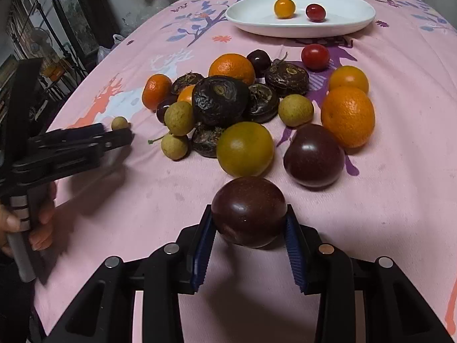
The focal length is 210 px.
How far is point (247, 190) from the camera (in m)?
0.101
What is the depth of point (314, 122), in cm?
16.2
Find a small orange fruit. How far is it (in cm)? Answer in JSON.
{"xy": [284, 7], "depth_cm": 27.0}
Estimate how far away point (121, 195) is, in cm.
16.3
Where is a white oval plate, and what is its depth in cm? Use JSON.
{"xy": [348, 17], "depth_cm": 26.3}
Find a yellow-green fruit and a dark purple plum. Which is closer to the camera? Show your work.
Yellow-green fruit: pixel (245, 149), depth ≈ 12.7 cm
Dark purple plum: pixel (249, 210), depth ≈ 9.5 cm
Compare the depths: 9.5 < 12.7
Closer to the camera: dark purple plum
